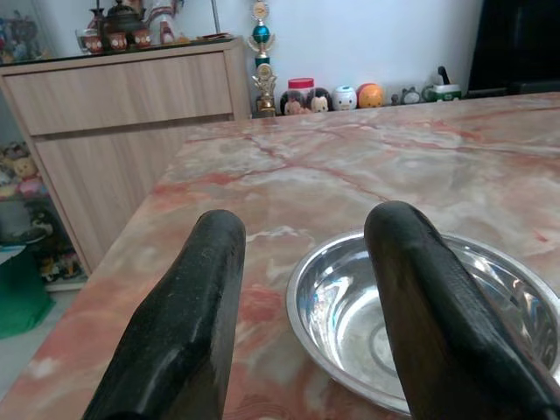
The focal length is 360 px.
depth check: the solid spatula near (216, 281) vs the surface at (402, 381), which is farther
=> Not visible.
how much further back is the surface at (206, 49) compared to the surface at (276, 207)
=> 435 millimeters.
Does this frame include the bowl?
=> Yes.
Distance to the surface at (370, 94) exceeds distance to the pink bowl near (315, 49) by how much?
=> Pink bowl not found.
